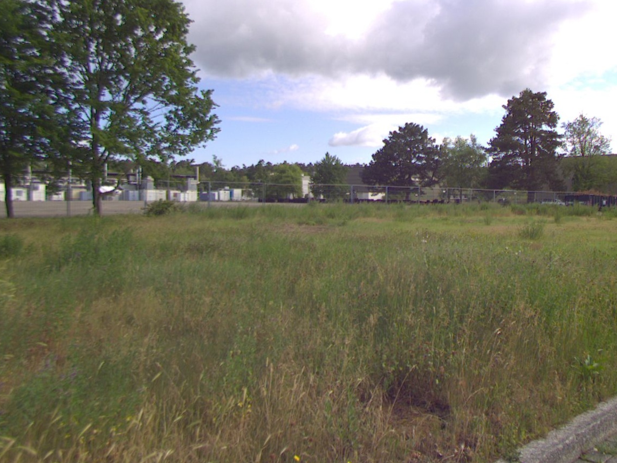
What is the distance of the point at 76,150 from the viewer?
68.8 ft

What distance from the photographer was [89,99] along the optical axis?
2085 centimetres

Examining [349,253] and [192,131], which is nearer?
[349,253]

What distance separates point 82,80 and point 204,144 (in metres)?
5.56

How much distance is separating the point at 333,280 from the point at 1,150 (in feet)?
63.5

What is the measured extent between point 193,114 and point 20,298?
21230 millimetres

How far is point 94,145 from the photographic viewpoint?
20439 mm

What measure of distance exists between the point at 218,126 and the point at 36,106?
7.70 metres

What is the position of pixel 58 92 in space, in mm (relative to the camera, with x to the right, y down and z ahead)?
(-11056, -6035, 24991)

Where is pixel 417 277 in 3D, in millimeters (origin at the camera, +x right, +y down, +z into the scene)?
(1322, 526, 6385)

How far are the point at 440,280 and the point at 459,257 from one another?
123 centimetres

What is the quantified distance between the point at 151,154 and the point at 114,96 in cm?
367

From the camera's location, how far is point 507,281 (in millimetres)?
6162

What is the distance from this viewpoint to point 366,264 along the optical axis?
7671mm

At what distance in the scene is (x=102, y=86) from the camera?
24.5m

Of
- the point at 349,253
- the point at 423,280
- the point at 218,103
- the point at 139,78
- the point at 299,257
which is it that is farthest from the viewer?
the point at 218,103

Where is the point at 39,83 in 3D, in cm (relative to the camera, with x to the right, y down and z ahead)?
(-1070, -575, 2249)

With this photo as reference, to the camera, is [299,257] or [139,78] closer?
[299,257]

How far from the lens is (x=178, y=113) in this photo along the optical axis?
26.9m

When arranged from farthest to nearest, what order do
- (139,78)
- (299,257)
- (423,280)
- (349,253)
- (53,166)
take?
(53,166) > (139,78) > (349,253) > (299,257) > (423,280)

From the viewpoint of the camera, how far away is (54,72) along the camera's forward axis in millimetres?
21239

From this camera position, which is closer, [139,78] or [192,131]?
[139,78]

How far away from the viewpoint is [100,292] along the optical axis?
6674 millimetres
